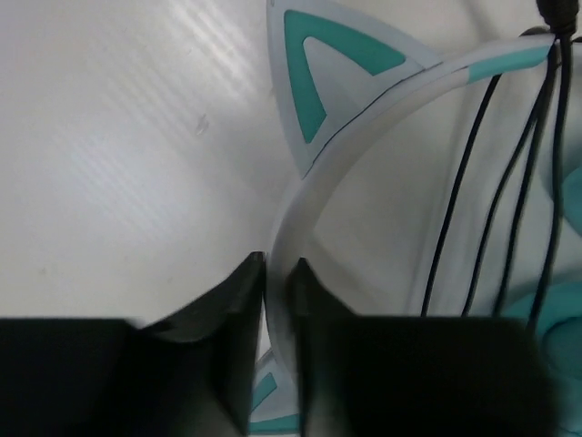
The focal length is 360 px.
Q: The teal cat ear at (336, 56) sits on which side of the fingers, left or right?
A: Right.
